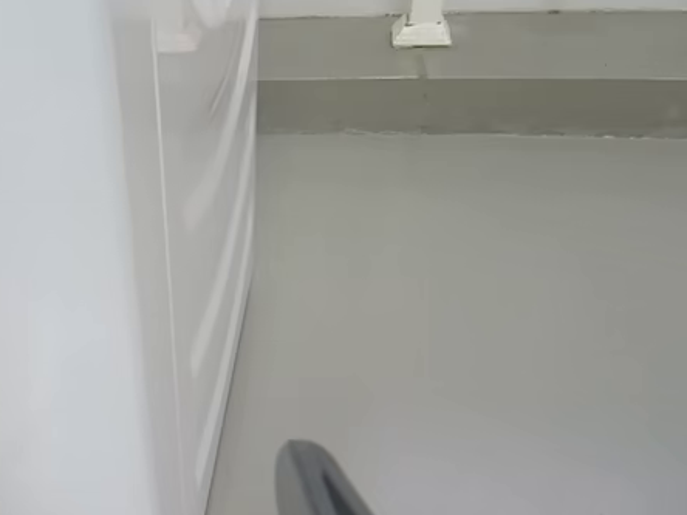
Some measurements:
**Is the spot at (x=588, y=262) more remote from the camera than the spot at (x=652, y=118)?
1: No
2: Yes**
1

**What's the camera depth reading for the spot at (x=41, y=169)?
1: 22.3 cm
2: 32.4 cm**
1

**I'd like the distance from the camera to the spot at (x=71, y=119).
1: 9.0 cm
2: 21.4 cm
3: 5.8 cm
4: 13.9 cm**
2

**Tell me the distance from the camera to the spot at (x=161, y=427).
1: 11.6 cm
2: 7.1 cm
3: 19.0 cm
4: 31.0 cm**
4

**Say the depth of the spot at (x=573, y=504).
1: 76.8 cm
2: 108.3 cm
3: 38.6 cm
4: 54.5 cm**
4

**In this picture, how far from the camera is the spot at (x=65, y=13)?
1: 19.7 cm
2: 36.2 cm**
1

